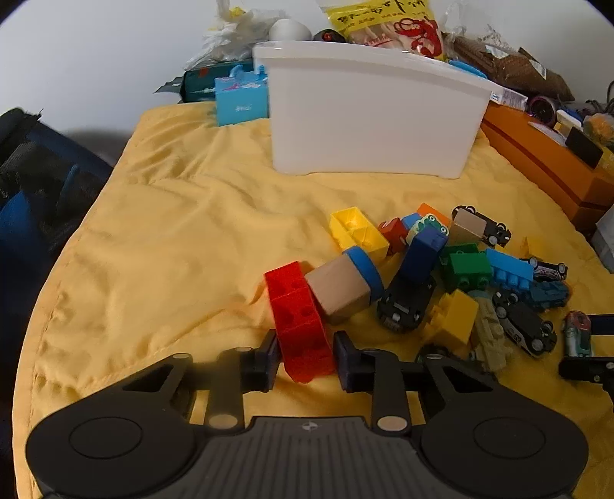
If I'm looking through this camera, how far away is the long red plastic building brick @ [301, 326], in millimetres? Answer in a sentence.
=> The long red plastic building brick @ [301, 326] sits about 144 mm away.
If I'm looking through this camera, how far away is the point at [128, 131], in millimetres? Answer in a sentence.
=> The point at [128, 131] sits about 646 mm away.
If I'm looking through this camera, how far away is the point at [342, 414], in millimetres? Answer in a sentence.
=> The point at [342, 414] sits about 141 mm away.
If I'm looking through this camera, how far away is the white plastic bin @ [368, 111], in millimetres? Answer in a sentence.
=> The white plastic bin @ [368, 111] sits about 246 mm away.
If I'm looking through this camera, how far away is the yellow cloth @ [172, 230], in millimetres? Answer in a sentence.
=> The yellow cloth @ [172, 230] sits about 220 mm away.
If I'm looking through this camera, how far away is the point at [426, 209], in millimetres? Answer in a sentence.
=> The point at [426, 209] sits about 249 mm away.
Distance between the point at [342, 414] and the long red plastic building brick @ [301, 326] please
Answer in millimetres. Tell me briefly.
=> Roughly 54 mm.
